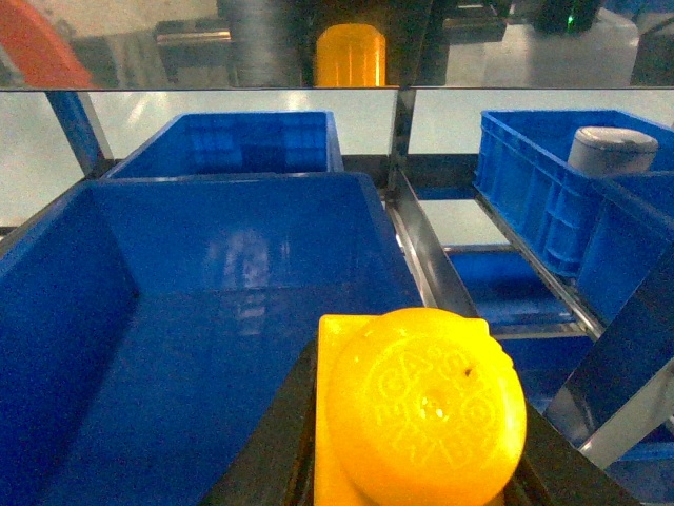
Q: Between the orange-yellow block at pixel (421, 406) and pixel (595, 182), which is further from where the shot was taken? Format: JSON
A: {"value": "pixel (595, 182)"}
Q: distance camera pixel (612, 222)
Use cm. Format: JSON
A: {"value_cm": 54.0}
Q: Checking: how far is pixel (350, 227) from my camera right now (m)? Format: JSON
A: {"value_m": 0.572}
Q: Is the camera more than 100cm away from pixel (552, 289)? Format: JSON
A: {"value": false}
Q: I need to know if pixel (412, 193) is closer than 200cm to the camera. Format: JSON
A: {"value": true}
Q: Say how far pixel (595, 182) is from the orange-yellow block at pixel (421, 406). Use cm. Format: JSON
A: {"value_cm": 57.6}
